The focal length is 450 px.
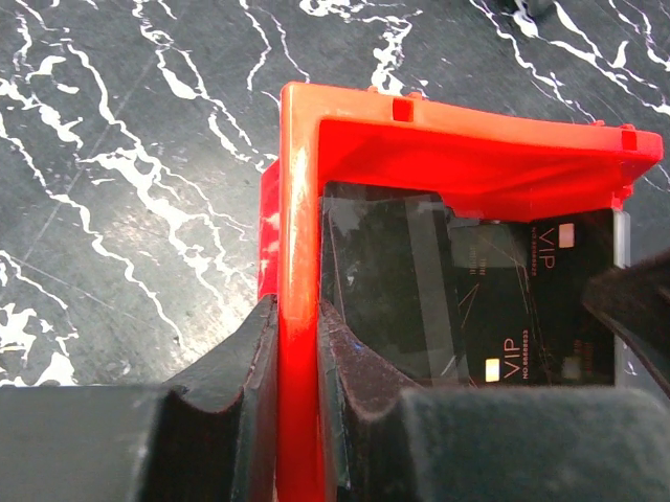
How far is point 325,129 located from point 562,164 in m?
0.098

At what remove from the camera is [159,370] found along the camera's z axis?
221 millimetres

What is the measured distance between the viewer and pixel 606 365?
197 mm

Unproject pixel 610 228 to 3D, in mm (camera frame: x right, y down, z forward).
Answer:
(113, -9, 193)

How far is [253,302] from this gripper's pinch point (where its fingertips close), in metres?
0.092

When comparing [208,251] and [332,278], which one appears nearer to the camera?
[332,278]

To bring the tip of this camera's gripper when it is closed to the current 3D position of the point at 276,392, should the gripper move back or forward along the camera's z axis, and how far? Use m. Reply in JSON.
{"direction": "back", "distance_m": 0.037}

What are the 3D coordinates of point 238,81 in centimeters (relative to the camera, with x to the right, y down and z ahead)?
(-5.8, -10.2, 26.8)

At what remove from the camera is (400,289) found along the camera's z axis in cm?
19.7

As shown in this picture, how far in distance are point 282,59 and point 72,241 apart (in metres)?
0.161

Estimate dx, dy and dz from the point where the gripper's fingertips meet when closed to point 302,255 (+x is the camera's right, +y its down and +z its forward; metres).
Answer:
(0.004, -0.018, -0.030)

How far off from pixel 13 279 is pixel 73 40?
14.8 centimetres

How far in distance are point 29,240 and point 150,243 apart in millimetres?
64

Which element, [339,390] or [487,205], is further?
[487,205]

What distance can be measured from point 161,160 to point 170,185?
1.6cm

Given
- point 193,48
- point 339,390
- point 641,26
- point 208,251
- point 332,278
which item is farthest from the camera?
point 641,26

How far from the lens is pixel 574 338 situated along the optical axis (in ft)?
0.686

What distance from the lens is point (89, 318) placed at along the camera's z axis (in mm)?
223

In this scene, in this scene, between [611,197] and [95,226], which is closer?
[611,197]

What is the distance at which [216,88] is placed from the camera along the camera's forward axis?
10.42 inches

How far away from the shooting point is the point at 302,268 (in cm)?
11.9

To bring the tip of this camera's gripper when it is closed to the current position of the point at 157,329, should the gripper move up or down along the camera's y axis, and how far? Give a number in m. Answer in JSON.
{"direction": "down", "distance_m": 0.021}

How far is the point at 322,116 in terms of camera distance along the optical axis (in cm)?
12.3

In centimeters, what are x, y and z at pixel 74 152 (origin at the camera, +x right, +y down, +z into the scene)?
(-14.6, -5.6, 24.4)

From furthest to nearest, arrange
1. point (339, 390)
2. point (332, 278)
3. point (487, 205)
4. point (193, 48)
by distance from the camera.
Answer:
point (193, 48) → point (487, 205) → point (332, 278) → point (339, 390)

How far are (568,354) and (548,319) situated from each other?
0.018 metres

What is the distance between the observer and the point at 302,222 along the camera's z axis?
0.392 ft
